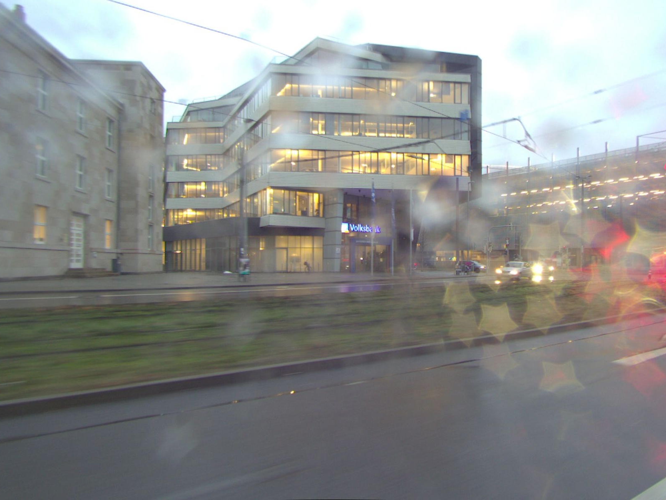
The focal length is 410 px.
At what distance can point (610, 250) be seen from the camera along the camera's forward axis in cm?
6811

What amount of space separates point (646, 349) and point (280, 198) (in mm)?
38589

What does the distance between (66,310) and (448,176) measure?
1500 inches

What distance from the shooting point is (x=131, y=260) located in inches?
1215

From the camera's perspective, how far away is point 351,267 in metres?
42.6

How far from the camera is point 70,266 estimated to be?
80.7 feet

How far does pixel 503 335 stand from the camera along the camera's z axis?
24.5ft

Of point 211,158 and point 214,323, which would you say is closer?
point 214,323

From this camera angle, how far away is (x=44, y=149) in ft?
75.4

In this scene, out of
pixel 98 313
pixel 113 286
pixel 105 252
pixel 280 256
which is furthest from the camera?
pixel 280 256

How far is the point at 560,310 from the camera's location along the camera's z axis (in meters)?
10.7

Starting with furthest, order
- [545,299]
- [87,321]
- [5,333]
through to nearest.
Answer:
[545,299] > [87,321] > [5,333]

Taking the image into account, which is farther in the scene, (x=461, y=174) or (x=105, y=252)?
(x=461, y=174)

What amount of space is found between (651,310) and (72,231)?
29.4m

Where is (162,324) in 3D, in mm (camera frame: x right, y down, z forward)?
(-3481, 1467, 8394)

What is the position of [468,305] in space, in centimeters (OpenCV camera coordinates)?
(393, 155, 1179)

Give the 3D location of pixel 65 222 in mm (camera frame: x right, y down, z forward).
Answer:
(-15965, -1562, 24597)

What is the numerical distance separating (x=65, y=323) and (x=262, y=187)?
35230 mm

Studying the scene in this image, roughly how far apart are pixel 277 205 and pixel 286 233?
11.1ft

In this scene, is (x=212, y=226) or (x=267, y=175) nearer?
(x=267, y=175)

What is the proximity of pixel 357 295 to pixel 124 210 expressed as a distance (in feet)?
77.0

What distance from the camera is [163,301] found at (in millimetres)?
12585

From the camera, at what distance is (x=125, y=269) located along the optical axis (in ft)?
101
